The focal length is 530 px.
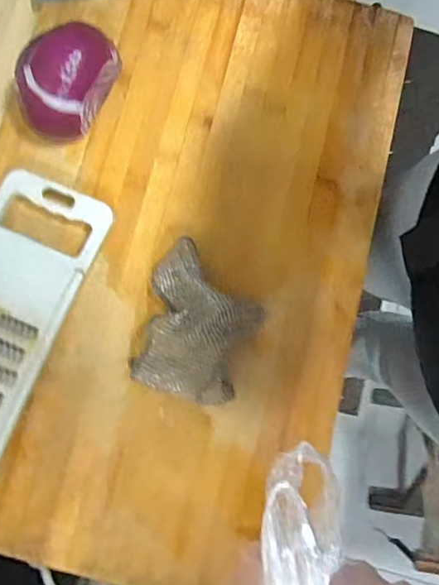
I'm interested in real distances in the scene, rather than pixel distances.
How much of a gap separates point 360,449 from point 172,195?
92.0cm

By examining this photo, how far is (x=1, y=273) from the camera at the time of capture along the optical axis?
0.457 m

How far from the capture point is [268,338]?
18.89 inches

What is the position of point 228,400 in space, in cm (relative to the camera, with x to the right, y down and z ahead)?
(0.7, 8.9, 47.3)

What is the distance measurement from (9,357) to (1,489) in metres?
0.110

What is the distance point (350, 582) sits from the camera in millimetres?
291

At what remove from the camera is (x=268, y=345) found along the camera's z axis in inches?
18.89

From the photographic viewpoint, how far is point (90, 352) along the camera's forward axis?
479mm

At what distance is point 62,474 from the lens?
1.558 ft

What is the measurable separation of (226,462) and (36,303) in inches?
8.30

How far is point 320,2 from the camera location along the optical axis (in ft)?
1.614

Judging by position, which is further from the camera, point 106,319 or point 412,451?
point 412,451

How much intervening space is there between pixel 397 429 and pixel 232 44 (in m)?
0.983

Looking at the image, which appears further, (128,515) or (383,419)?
(383,419)

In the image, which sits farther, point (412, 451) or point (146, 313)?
point (412, 451)

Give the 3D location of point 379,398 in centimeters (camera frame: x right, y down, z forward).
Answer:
(35.8, 23.0, 124.1)

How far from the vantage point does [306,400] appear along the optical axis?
1.582 ft

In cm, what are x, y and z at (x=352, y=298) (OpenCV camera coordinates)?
(12.0, 0.4, 48.7)

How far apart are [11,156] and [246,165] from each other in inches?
8.66

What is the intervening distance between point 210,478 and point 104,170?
28.5 centimetres

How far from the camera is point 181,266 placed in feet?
1.474
